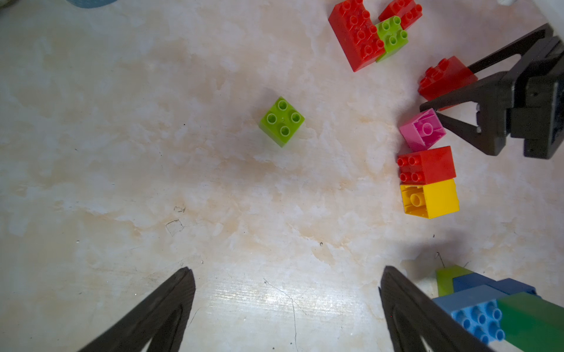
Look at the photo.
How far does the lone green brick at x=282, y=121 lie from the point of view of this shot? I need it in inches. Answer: 7.3 in
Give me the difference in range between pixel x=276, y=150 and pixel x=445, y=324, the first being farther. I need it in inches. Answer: 5.5 in
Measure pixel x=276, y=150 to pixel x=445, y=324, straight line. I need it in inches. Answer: 6.4 in
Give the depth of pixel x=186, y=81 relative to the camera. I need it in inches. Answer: 7.5 in
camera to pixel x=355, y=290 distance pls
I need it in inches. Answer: 8.2 in
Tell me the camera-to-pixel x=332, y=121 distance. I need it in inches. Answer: 8.5 in
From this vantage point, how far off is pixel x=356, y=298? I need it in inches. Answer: 8.2 in
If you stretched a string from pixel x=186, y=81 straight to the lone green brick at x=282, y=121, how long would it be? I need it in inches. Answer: 3.9 in
